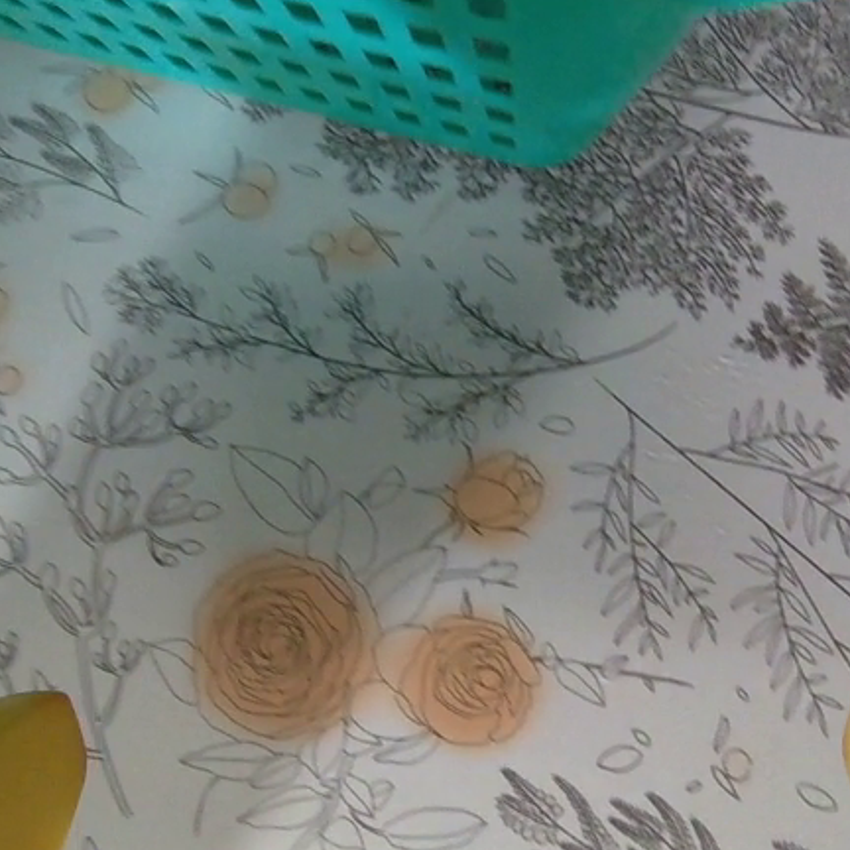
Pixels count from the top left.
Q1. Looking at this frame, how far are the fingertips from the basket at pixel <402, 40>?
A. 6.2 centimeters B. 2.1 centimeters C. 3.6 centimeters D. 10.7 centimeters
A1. D. 10.7 centimeters

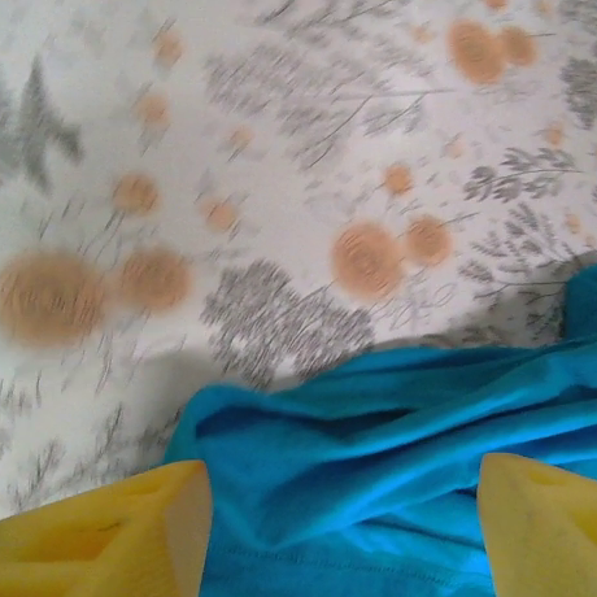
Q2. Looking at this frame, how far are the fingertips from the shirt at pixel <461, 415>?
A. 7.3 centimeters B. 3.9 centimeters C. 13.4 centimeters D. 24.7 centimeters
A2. C. 13.4 centimeters

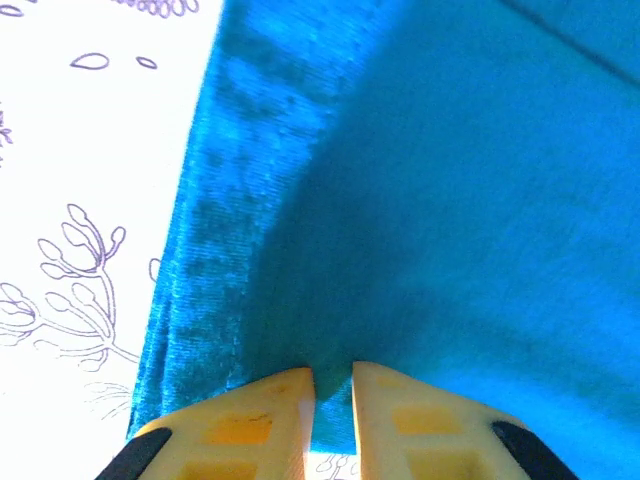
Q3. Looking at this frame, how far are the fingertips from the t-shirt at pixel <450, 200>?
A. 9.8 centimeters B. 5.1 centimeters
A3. B. 5.1 centimeters

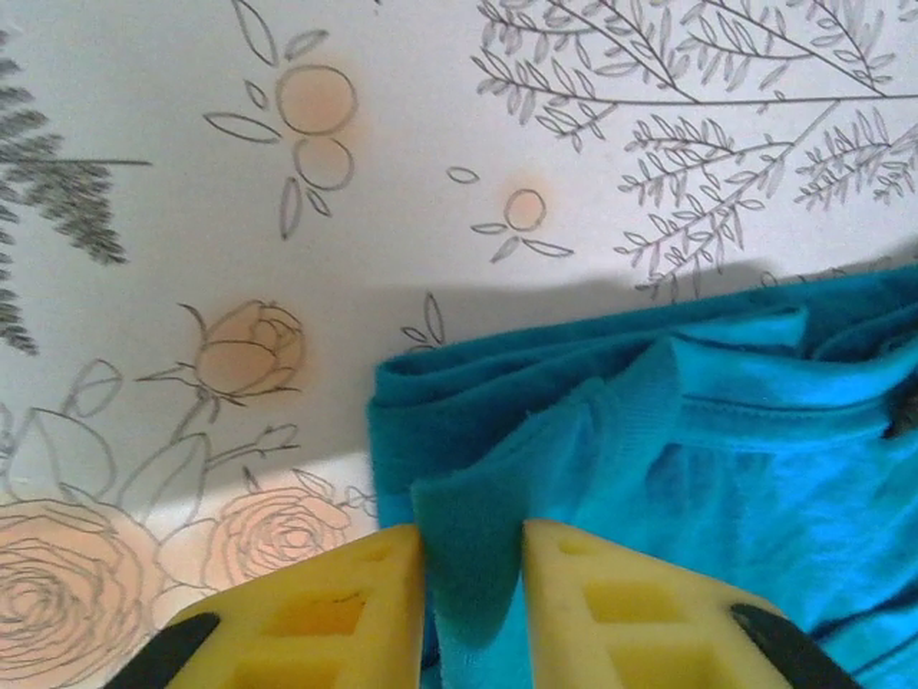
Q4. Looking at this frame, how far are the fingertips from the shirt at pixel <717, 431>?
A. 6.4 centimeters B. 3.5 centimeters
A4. A. 6.4 centimeters

